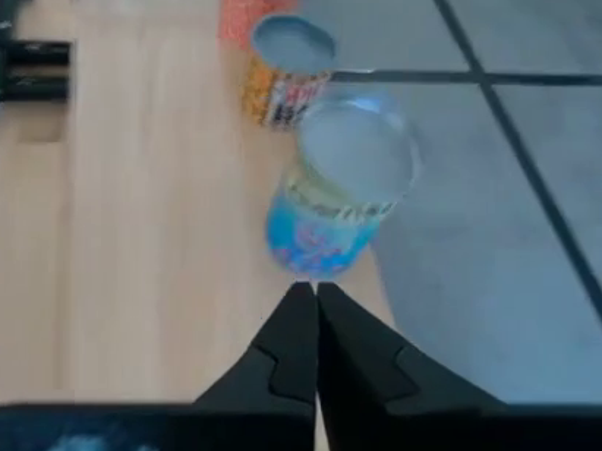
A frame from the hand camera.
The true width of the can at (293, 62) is 6 cm.
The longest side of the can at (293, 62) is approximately 8 cm.
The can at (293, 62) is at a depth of 32 cm.
